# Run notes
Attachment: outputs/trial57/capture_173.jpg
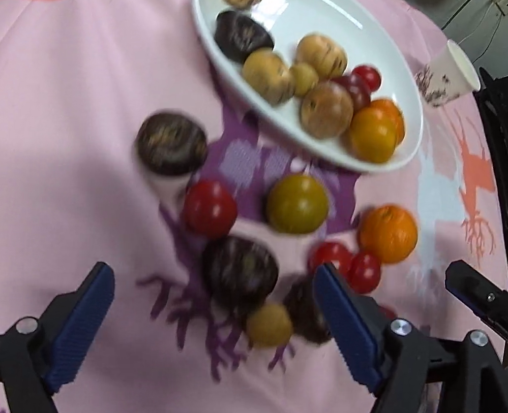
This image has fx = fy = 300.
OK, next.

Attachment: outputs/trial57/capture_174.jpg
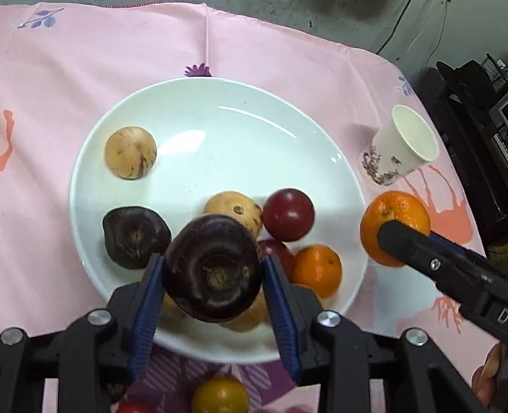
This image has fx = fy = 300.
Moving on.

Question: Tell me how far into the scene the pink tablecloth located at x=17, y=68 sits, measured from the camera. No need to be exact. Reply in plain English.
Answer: From the lens, the pink tablecloth located at x=17, y=68 is about 218 mm away.

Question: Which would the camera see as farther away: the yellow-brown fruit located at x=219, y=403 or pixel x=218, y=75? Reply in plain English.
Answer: Between the yellow-brown fruit located at x=219, y=403 and pixel x=218, y=75, the greater distance from the camera belongs to pixel x=218, y=75.

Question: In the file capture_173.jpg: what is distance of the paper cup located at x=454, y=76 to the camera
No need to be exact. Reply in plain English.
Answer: The depth of the paper cup located at x=454, y=76 is 282 mm.

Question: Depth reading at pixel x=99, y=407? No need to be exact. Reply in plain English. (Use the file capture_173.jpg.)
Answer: Pixel x=99, y=407 has a depth from the camera of 125 mm.

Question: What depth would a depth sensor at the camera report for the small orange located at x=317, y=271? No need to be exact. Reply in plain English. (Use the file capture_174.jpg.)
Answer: The small orange located at x=317, y=271 is at a depth of 221 mm.

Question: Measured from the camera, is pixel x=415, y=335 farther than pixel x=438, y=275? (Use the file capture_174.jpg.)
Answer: no

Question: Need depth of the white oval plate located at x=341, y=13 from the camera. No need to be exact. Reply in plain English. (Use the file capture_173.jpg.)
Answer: The estimated depth of the white oval plate located at x=341, y=13 from the camera is 296 mm.

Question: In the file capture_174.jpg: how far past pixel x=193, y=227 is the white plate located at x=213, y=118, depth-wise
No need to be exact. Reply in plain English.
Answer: The difference in camera distance, the white plate located at x=213, y=118 minus pixel x=193, y=227, is 170 mm.

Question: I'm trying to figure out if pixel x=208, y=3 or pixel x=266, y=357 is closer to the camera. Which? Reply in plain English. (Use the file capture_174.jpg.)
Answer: From the camera's viewpoint, the closer of pixel x=208, y=3 and pixel x=266, y=357 is pixel x=266, y=357.

